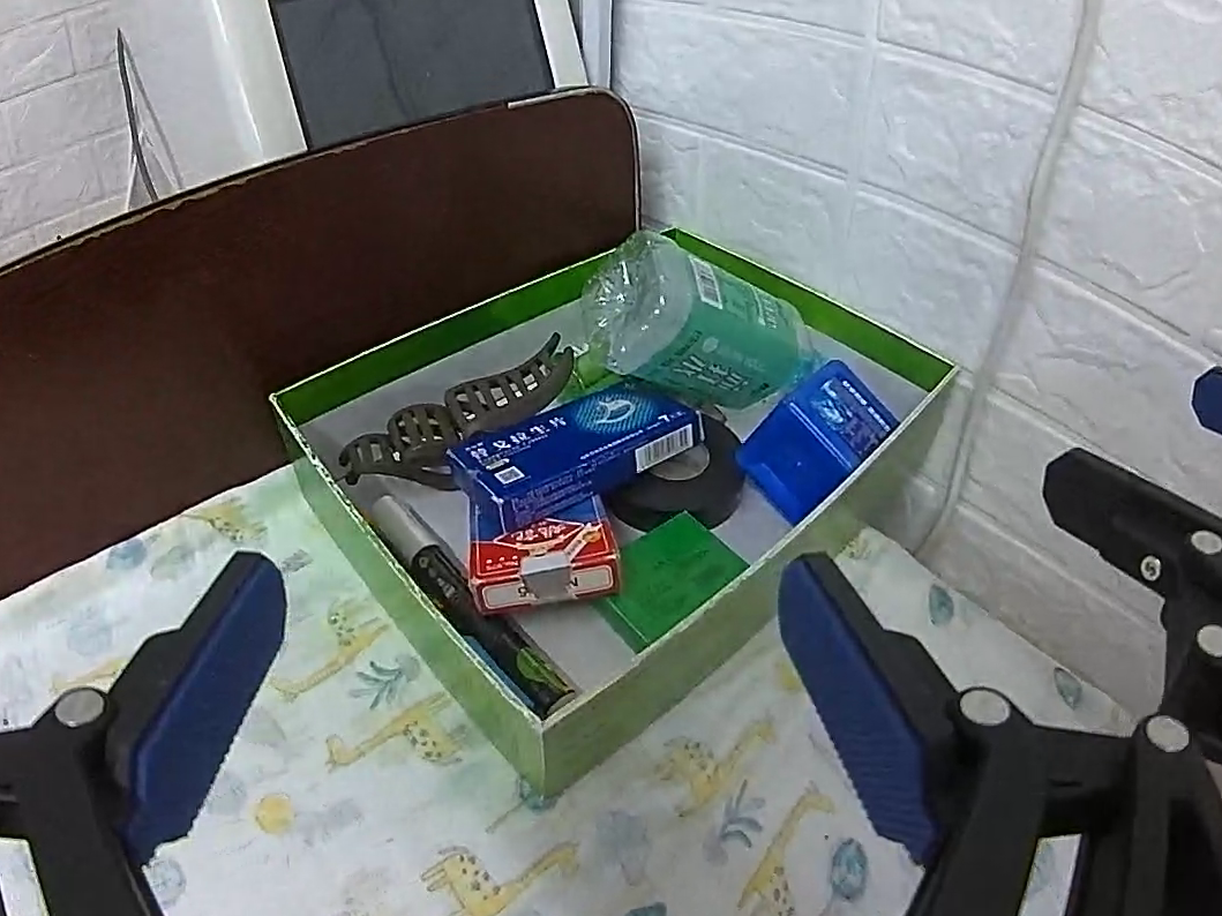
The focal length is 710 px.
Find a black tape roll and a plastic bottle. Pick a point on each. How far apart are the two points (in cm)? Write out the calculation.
Black tape roll: pixel (683, 498), depth ≈ 32.3 cm
Plastic bottle: pixel (689, 318), depth ≈ 29.9 cm
Offset across the image ≈ 8.2 cm
Depth offset = 32.3 - 29.9 = 2.4 cm
Total distance = √(offset across the image² + depth offset²) = √(8.2² + 2.4²) = 8.5 cm
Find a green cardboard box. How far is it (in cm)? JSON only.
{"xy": [454, 661], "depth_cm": 23.0}
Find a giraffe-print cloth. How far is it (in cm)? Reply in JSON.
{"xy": [422, 899], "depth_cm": 19.5}
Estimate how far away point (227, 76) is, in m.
0.300
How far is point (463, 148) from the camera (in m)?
0.341
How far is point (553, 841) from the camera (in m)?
0.213
